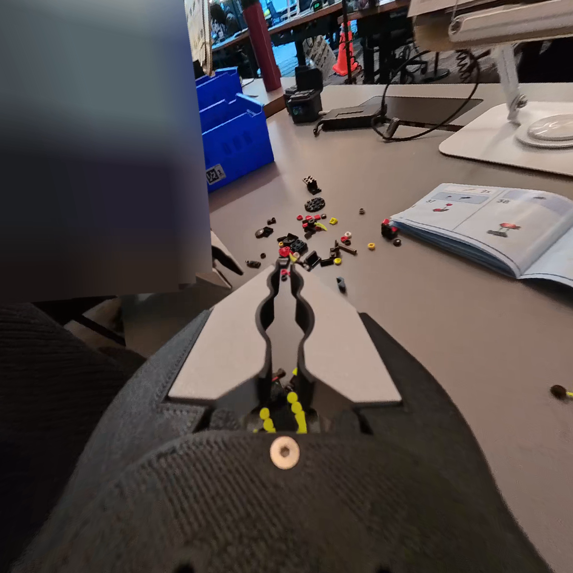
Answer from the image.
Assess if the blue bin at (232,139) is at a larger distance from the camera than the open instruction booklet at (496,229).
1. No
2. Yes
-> 2
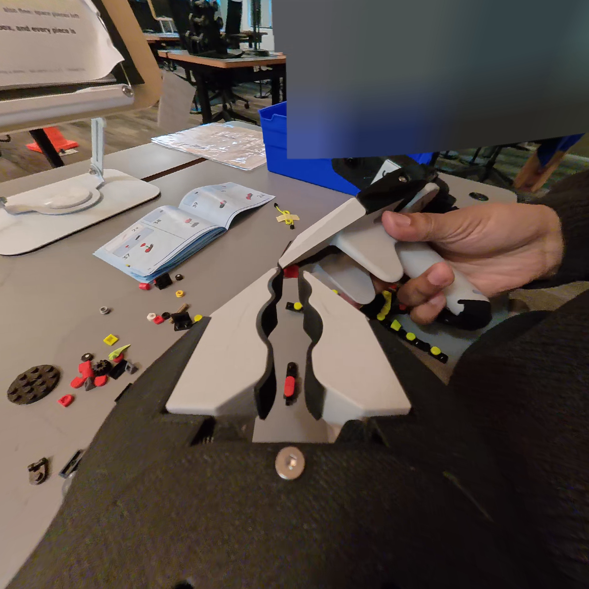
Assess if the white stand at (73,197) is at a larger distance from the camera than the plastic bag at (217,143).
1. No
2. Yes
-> 1
